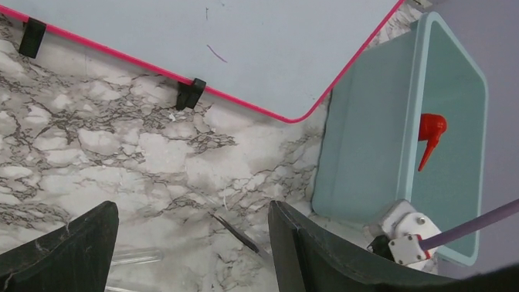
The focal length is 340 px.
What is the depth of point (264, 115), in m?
0.439
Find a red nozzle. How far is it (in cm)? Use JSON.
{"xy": [433, 123], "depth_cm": 39.8}
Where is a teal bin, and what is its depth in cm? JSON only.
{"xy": [415, 76], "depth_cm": 38.6}
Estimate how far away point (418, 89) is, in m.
0.380
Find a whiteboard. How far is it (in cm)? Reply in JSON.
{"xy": [266, 35], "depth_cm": 32.8}
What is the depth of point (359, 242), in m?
0.546
